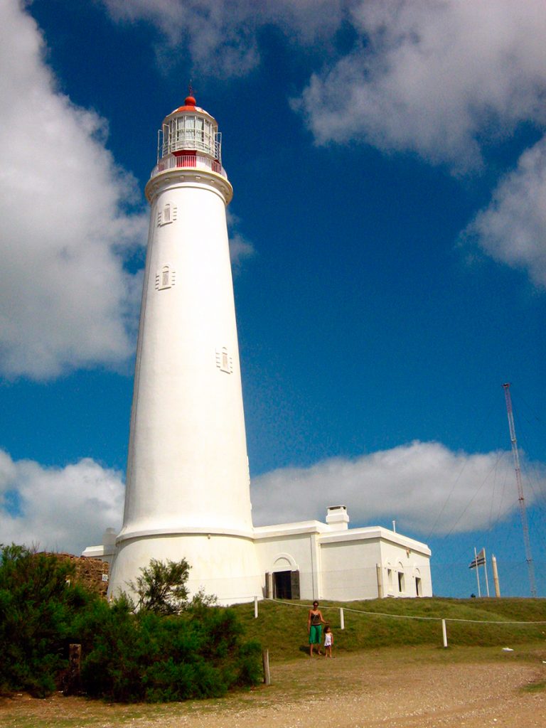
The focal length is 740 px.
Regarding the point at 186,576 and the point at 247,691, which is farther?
the point at 186,576

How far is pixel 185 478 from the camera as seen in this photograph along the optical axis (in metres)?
25.7

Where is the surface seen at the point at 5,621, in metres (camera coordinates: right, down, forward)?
(-5.27, 5.06, 14.62)

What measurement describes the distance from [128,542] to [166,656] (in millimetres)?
12123

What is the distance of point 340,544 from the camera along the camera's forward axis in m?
28.2

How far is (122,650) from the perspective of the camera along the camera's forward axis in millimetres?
13789

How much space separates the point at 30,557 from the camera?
16.5 m

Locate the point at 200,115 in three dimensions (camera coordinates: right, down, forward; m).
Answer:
(-3.06, -10.43, 31.17)

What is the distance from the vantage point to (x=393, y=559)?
94.5 feet

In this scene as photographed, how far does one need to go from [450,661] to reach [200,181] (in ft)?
65.2

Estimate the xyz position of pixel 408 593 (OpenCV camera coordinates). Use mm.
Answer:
(5389, 9152, 29562)

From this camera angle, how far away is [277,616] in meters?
23.0

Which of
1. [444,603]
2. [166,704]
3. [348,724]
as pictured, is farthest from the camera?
[444,603]

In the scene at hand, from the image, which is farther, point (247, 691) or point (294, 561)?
point (294, 561)

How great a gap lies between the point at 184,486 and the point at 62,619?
33.8ft

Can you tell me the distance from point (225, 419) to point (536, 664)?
535 inches

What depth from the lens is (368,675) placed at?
15750mm

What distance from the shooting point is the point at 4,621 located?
14.6 metres

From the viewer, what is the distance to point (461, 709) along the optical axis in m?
11.2

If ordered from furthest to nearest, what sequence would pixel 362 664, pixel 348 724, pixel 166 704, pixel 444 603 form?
pixel 444 603 > pixel 362 664 > pixel 166 704 > pixel 348 724

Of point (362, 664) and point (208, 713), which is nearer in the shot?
point (208, 713)

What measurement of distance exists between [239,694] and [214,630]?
147cm

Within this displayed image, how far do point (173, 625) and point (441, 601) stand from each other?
48.2 feet
